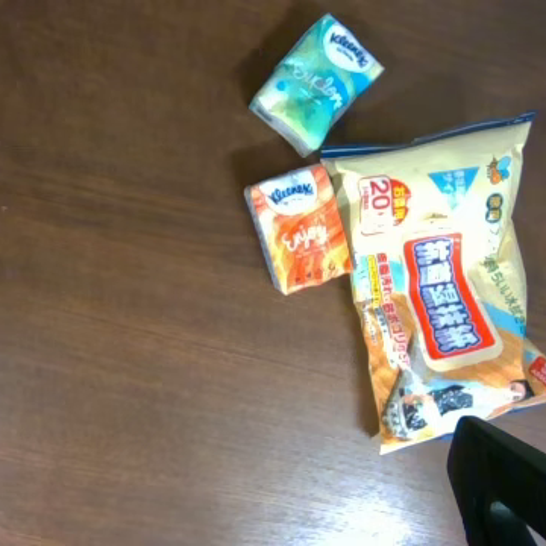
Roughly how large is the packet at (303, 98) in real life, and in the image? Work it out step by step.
Real size ~ 7.6 cm
Edge pixels: (276, 131), (354, 40)
Size in the image = sqrt((354 - 276)**2 + (131 - 40)**2) = 120 px
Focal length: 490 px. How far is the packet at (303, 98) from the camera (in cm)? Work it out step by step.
Distance = focal length * real size / size in the image = 490 * 7.6 / 120 = 31.0 cm
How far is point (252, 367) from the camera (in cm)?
35.2
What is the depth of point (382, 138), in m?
0.350
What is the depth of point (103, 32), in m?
0.325
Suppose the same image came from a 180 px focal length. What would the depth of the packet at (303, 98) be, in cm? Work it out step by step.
Distance = focal length * real size / size in the image = 180 * 7.6 / 120 = 11.4 cm
